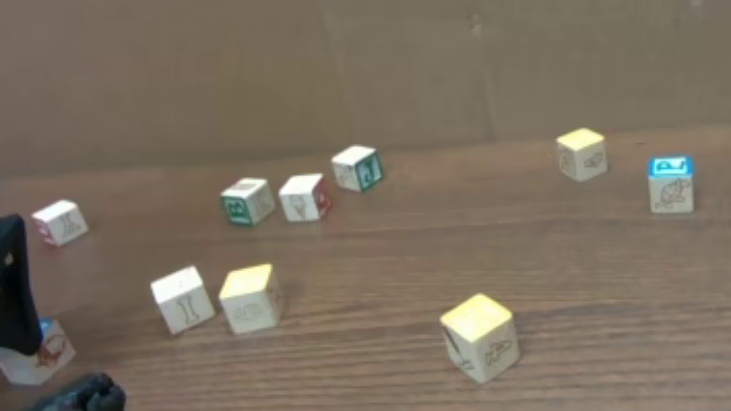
When you look at this photo, can you tell me which of the two, point (445, 172) or point (112, 350), is positioned farther away from the camera that took it? Answer: point (445, 172)
Does point (29, 124) appear deeper in the image than point (451, 381)? True or false? Answer: true
Which is at less depth: point (46, 93) or point (279, 302)? Answer: point (279, 302)
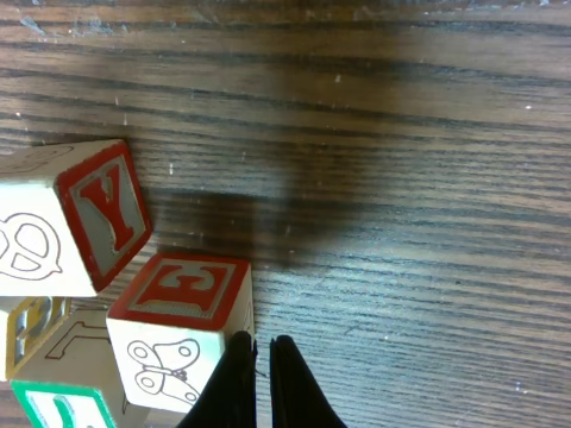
When you look at this photo, can you tell me which of the two, point (370, 352) or point (181, 24), is positioned farther away from the camera that took it? Answer: point (370, 352)
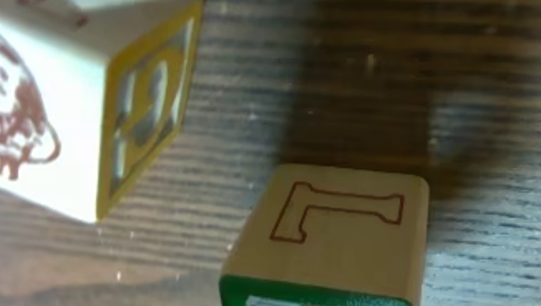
When you look at this photo, can you tell me which of the two, point (540, 10) or point (125, 265), is positioned farther away from the camera that took it? Answer: point (125, 265)
